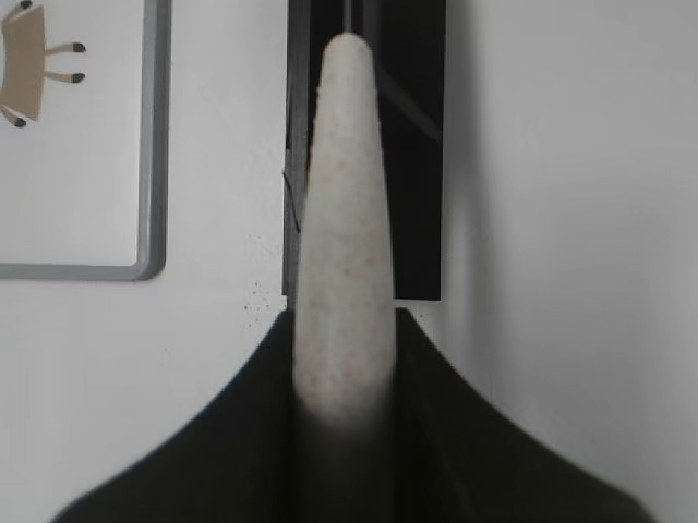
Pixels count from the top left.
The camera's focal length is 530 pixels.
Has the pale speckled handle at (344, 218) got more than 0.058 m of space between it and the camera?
Yes.

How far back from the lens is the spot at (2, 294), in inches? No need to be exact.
About 11 in.

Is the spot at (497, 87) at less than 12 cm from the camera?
No.

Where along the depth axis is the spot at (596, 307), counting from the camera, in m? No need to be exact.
About 0.26 m.

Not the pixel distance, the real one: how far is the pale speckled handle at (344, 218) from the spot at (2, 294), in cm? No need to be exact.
About 26 cm.

